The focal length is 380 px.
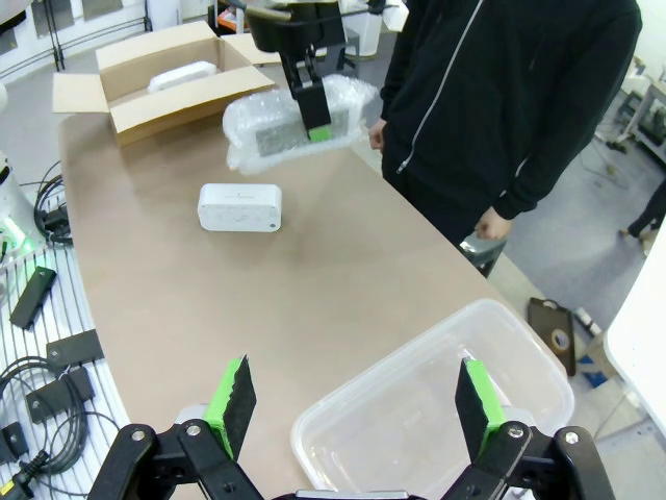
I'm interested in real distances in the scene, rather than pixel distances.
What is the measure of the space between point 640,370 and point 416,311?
51.4 cm

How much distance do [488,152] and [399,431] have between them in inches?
21.66

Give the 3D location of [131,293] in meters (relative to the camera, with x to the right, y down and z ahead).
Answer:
(-0.316, 0.055, 0.534)

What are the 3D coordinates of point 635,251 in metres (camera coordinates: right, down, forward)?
(2.229, -0.046, 2.156)

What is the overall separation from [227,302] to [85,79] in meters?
0.676

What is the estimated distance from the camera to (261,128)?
0.379m

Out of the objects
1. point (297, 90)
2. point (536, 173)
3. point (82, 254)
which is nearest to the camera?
point (297, 90)

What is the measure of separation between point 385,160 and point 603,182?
2774 mm

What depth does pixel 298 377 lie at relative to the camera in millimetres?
493

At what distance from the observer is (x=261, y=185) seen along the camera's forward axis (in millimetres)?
602

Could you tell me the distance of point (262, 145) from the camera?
39.7 centimetres

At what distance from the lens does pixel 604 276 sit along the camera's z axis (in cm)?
195.8

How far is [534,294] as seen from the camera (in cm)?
178.0

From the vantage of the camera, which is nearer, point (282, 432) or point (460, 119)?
point (282, 432)

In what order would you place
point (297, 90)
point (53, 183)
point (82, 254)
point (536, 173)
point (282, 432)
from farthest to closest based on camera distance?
1. point (53, 183)
2. point (536, 173)
3. point (82, 254)
4. point (282, 432)
5. point (297, 90)

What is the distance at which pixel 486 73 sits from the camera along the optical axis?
604 millimetres

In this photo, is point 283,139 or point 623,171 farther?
point 623,171

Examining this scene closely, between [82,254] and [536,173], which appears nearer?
[82,254]

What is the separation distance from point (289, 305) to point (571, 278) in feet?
6.565

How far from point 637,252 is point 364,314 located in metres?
2.719

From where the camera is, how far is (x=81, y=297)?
0.669 metres

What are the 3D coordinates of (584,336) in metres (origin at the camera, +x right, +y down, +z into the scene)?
(1.325, 0.417, 1.659)

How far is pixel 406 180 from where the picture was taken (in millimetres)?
860
